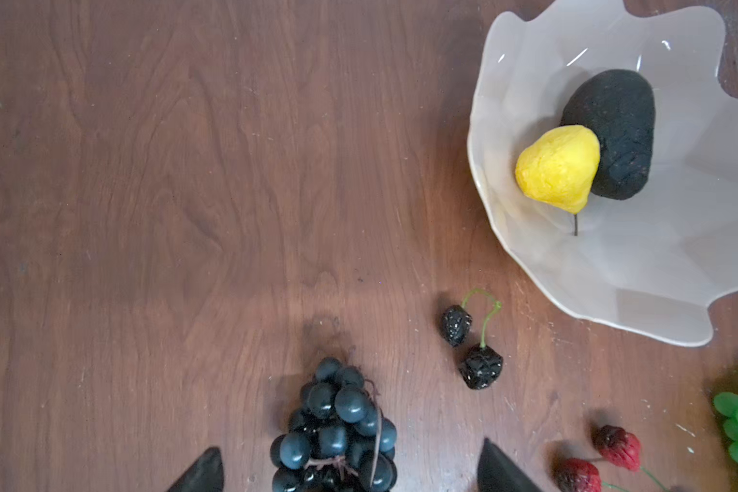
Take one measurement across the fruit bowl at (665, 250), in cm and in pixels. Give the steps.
Actual size ≈ 22.5 cm
Edge pixels: (535, 18), (722, 295)
Size in the image = sqrt((722 - 535)^2 + (295 - 18)^2) = 334 px
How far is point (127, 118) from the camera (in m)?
0.250
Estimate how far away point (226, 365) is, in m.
0.234
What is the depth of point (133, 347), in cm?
22.8
